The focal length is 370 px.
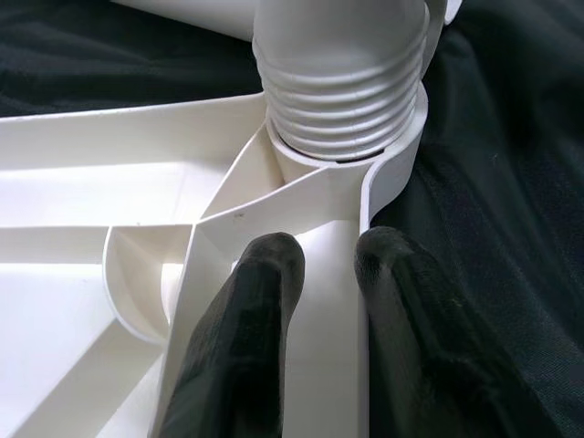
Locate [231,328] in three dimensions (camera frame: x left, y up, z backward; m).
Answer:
(0.011, -0.018, -0.061)

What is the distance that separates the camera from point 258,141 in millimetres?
160

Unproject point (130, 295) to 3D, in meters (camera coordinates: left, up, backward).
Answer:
(0.065, -0.029, -0.144)

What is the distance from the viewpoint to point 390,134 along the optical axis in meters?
0.12

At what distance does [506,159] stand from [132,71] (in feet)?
0.73

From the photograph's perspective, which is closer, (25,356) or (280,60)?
(280,60)

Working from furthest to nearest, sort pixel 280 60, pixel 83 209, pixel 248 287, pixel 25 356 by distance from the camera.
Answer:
pixel 83 209, pixel 25 356, pixel 280 60, pixel 248 287

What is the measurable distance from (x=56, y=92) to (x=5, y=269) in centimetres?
12.0

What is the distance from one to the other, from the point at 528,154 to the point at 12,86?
32.2 cm

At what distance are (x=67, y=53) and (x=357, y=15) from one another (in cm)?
24.7

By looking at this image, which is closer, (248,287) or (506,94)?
(248,287)

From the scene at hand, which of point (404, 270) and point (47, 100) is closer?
point (404, 270)

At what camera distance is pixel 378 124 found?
0.12 meters

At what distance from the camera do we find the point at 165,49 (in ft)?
0.79

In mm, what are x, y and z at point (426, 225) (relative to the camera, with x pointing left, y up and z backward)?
(-56, -2, -158)

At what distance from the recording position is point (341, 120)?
114mm

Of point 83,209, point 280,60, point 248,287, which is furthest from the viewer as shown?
point 83,209

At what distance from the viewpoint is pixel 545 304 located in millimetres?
136

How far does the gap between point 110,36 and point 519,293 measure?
0.29 meters

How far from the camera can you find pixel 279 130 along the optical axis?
136mm

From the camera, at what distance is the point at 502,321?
0.445 feet

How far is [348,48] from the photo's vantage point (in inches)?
3.92

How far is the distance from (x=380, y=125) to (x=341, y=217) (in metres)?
0.05
